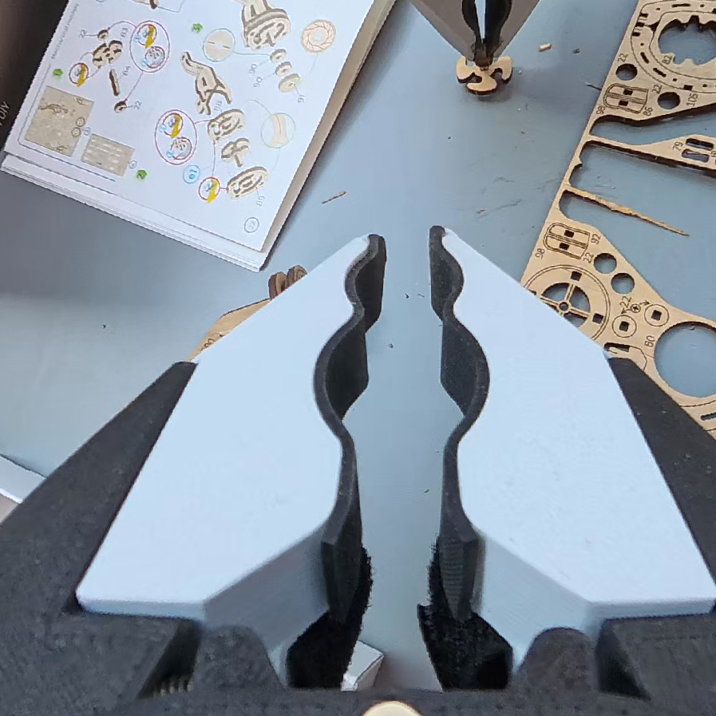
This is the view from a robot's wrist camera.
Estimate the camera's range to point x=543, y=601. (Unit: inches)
3 inches.
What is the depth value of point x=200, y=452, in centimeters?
8 centimeters.
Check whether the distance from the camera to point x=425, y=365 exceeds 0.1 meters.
Yes.
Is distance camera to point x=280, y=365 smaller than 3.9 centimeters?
No.
